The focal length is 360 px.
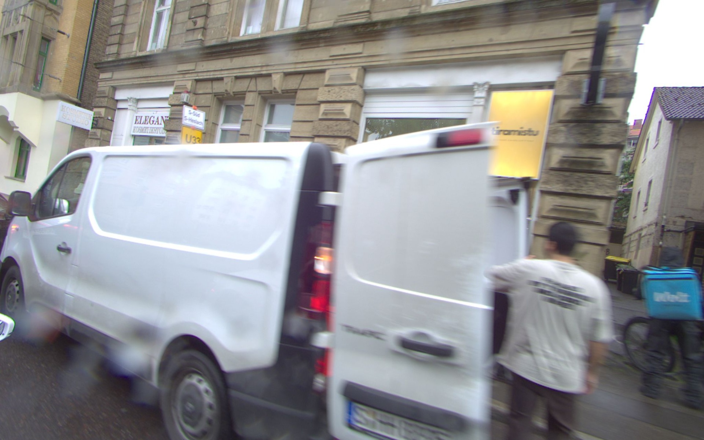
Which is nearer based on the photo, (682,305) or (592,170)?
(682,305)

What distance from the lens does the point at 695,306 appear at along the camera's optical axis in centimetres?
355

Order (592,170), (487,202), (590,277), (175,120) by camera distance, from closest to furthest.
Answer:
(487,202)
(590,277)
(592,170)
(175,120)

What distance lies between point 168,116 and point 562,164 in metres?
10.2

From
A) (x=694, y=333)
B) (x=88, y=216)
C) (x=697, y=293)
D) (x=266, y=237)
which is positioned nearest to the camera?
(x=266, y=237)

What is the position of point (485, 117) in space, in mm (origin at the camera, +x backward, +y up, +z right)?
(-1459, 437, 531)

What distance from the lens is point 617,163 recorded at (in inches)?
195

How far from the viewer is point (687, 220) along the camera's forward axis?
15175 millimetres

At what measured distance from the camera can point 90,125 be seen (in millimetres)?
11924

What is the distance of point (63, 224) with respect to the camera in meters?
3.16

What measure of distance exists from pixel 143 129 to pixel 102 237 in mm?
9946

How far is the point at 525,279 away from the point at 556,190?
3.62 meters

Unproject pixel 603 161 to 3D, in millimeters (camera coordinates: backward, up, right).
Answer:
(-4976, 899, 3442)

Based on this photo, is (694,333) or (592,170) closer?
(694,333)

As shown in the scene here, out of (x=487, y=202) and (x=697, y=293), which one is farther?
(x=697, y=293)

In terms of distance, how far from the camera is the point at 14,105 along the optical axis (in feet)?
46.0

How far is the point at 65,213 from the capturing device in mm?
3621

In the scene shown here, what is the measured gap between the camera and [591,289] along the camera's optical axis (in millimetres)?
2100

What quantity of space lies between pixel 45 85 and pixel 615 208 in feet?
64.4

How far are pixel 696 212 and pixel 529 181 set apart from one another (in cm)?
1816

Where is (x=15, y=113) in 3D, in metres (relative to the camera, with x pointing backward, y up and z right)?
(-13.99, 4.34, -13.06)

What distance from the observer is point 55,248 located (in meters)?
3.27

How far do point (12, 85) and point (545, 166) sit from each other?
19.6 meters
